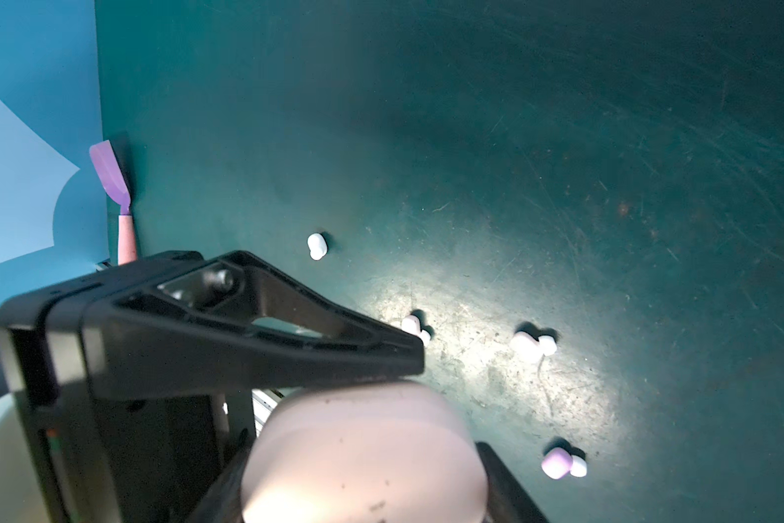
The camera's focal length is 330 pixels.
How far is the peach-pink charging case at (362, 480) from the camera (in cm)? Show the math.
True size ≈ 5.7 cm
Opposite edges: (241, 490), (484, 470)
Size in pixels = √((484 − 241)² + (490 − 470)²) = 244 px
Depth = focal length × true size ÷ size in pixels = 330 × 5.7 ÷ 244 = 7.7 cm
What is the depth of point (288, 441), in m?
0.08
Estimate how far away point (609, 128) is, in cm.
19.5
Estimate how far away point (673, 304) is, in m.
0.20
